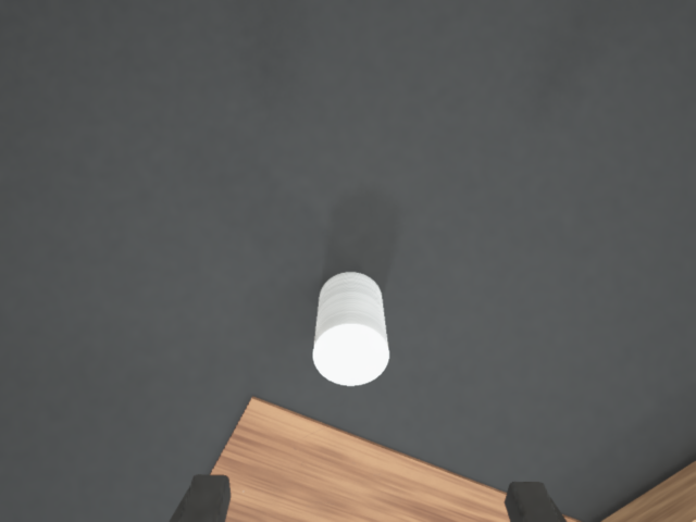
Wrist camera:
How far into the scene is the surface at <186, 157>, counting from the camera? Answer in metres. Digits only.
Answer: 0.176
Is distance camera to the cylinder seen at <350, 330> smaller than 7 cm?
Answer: No.
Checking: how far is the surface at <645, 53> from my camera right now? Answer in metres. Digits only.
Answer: 0.160
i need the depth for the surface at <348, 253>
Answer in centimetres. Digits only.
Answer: 19.3
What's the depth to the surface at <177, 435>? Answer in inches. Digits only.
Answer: 9.3
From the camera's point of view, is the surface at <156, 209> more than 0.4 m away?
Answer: No.
